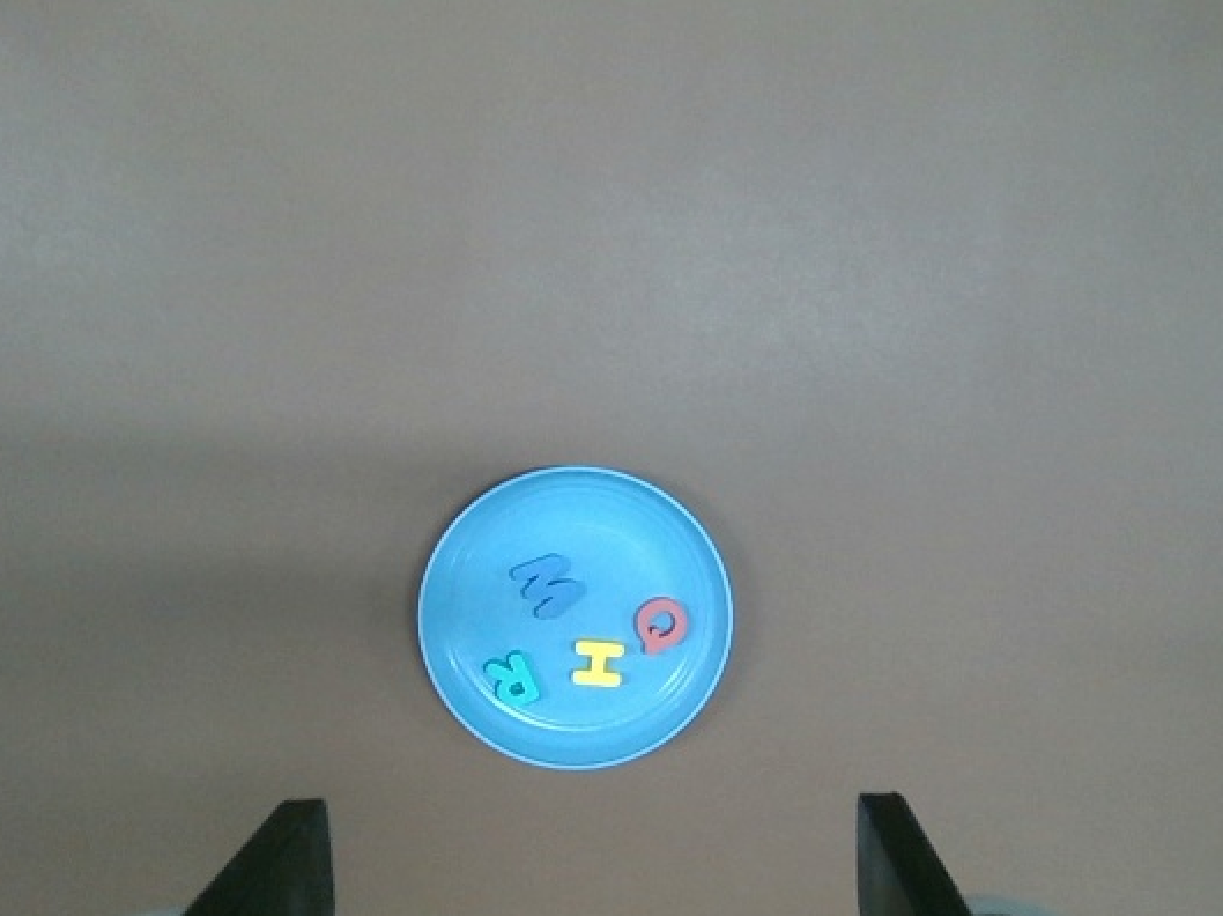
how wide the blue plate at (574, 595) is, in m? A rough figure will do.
Best guess: 0.20 meters.
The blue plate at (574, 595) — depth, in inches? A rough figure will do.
Roughly 23 inches.
